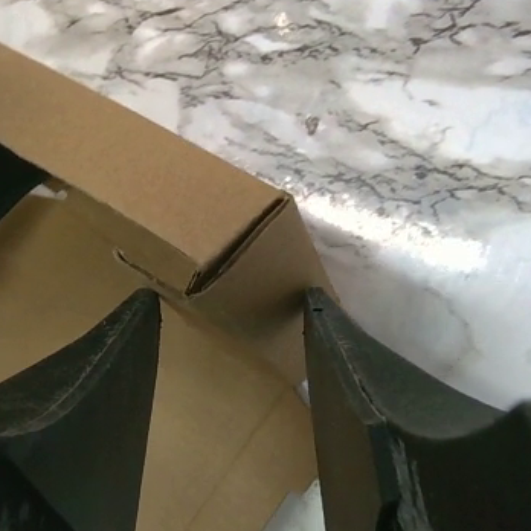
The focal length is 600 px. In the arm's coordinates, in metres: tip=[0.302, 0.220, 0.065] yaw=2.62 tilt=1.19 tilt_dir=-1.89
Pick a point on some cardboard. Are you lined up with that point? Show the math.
Cardboard: pixel (156, 214)
Going straight down, the gripper lands at: (303, 322)
Gap right in the picture ≈ 0.000 m
Gap up in the picture ≈ 0.015 m
Picture right, in the arm's axes = (cos(yaw), sin(yaw)) = (cos(2.62), sin(2.62)) = (-0.867, 0.498)
Picture up, in the arm's axes = (-sin(yaw), cos(yaw)) = (-0.498, -0.867)
Move = gap right × picture right + gap up × picture up = 0.000 × (-0.867, 0.498) + 0.015 × (-0.498, -0.867) = (-0.007, -0.013) m
Target = tip + move = (0.302, 0.220) + (-0.007, -0.013) = (0.295, 0.207) m
Length of the move = √((-0.007)² + (-0.013)²) = 0.015 m
Lined up (within 0.02 m)? 0.015 < 0.02, so yes
